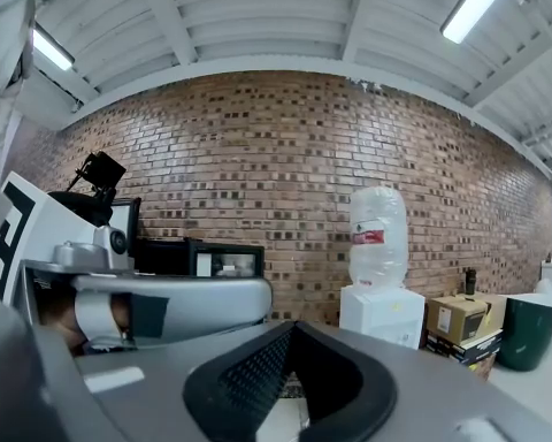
Guess how far the dispenser at 382,314 is from the lens. In centimeters, please. No need to be exact.
about 52 cm
distance camera point 276,182
In centimeters, please. No need to be exact.
about 106 cm
What is the distance between the dispenser at 382,314 and point 392,221, measured point to point? In centimeters, please. No need to be exact.
about 37 cm
Please compare point 408,257 and point 392,221 and say which is nearer to the camera.
point 392,221
Camera-to-point 326,229 range? In centimeters, please. No need to be exact.
about 100 cm
Between point 326,229 and point 276,182, how far is it? In centimeters, please. No need to be exact.
about 41 cm
Give me the range from the camera to point 353,318. In centimeters, please. No need to be exact.
about 60 cm
